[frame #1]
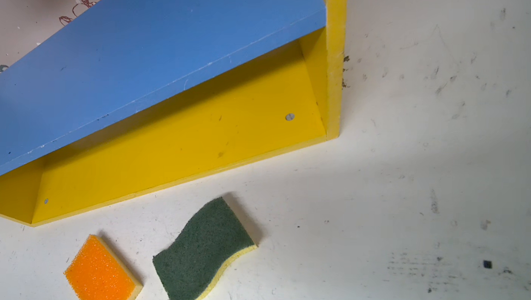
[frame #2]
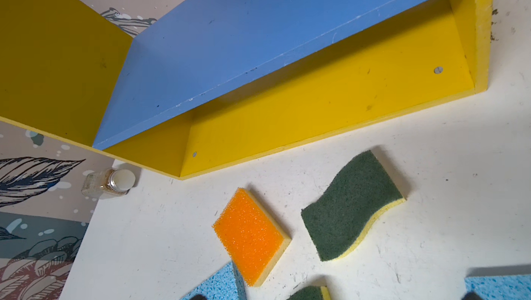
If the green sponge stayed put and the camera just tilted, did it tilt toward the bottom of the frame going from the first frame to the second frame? yes
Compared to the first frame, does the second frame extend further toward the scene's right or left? left
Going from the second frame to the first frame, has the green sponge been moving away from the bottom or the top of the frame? the top
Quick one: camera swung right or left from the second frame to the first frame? right
